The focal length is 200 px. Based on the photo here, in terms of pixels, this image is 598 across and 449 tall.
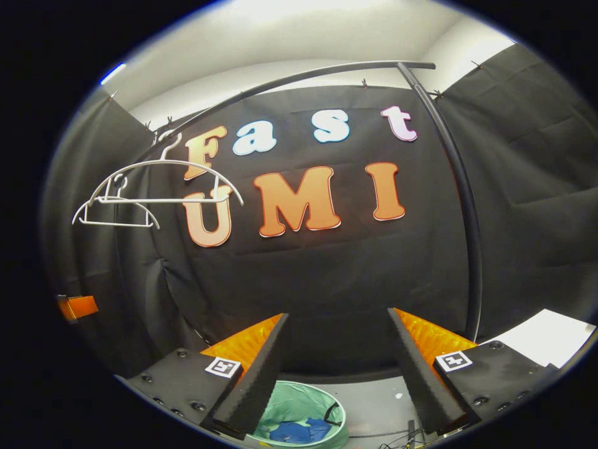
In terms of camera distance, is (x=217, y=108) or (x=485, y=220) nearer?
(x=217, y=108)

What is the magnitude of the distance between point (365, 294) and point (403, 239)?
0.350 metres

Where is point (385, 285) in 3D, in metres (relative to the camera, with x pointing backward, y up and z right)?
(-0.837, -0.329, 0.400)

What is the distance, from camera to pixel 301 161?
2.990 feet

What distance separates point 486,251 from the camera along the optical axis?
672mm

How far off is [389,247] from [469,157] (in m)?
0.747

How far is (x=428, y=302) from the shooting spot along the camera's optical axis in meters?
0.805

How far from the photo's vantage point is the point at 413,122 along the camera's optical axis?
0.857 meters

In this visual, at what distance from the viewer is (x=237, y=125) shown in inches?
39.58

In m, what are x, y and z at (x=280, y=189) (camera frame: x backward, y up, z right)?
(-0.897, 0.178, -0.087)

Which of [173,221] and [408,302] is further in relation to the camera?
[173,221]

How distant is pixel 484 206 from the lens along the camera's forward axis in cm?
68.2

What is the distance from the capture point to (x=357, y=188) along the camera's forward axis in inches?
34.09

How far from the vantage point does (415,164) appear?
837 millimetres

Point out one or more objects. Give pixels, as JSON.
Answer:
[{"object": "rail", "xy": [308, 74]}, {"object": "blue clothes", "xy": [297, 431]}]

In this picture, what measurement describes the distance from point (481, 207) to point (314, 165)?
891 millimetres

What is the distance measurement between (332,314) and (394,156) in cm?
93.5

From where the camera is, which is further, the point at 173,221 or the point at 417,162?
the point at 173,221
